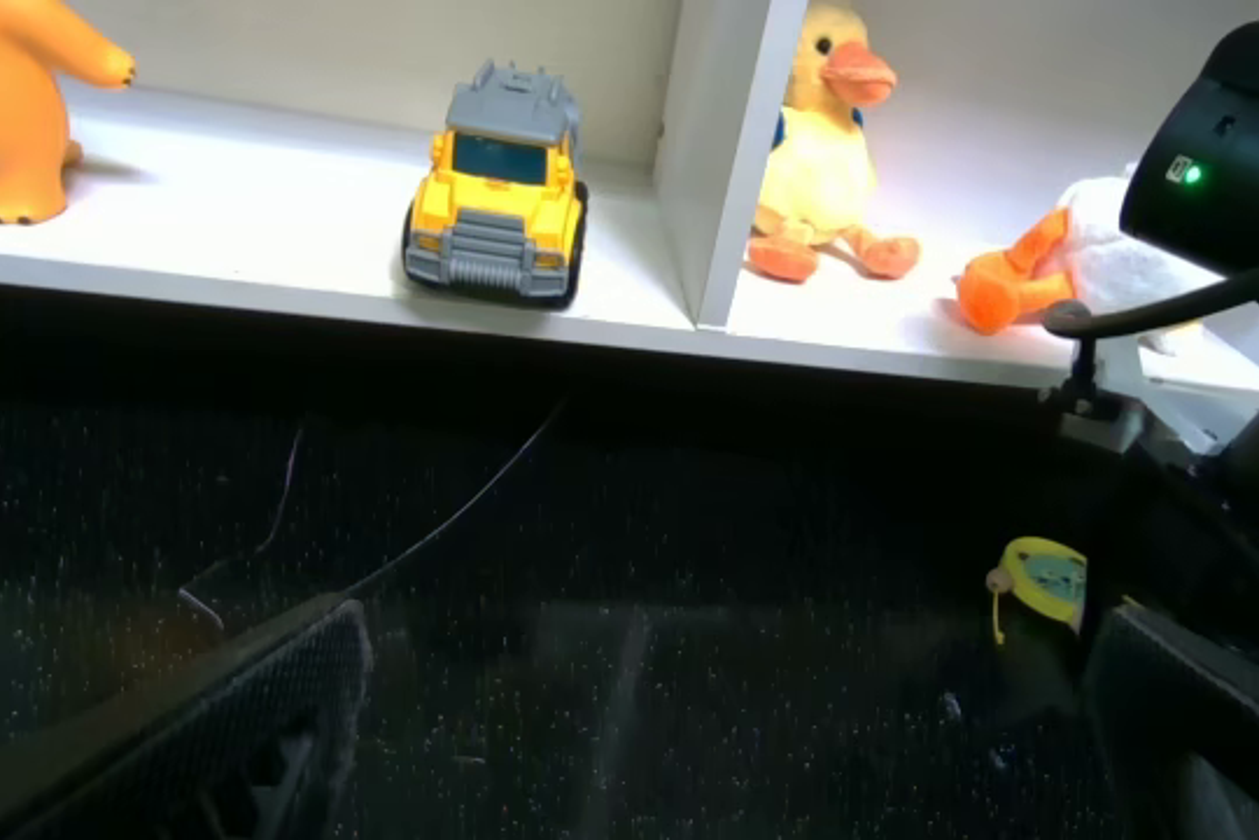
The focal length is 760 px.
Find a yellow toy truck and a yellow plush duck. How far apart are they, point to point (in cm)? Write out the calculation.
Yellow toy truck: at (495, 222), depth: about 25.2 cm
Yellow plush duck: at (821, 173), depth: about 35.6 cm
Gap across the image: about 13.8 cm
Depth gap = 35.6 - 25.2 = 10.4 cm
Total distance = sqrt(gap across the image^2 + depth gap^2) = sqrt(13.8^2 + 10.4^2) = 17.3 cm
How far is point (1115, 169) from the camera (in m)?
0.451
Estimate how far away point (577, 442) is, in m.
0.372
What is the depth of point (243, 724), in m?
0.075
